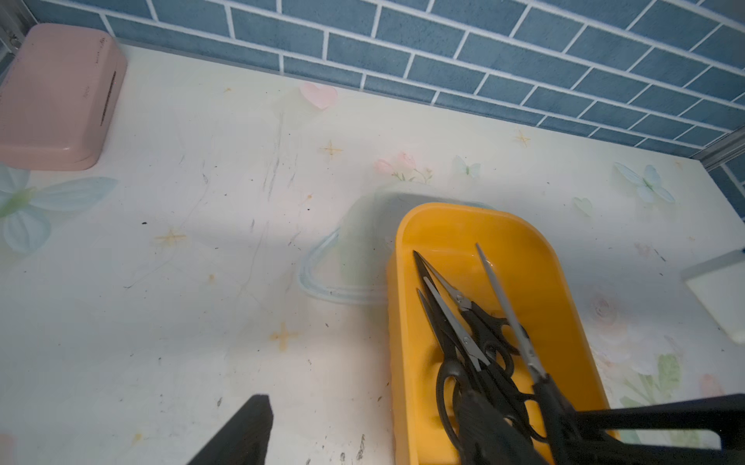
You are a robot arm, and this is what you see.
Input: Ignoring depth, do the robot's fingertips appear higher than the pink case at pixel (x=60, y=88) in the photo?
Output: no
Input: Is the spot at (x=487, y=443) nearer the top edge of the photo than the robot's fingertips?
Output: no
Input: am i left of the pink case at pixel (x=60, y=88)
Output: no
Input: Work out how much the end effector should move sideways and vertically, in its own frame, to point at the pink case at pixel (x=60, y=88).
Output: 298 mm left, 102 mm up
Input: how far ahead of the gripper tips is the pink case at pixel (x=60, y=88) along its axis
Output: 231 mm
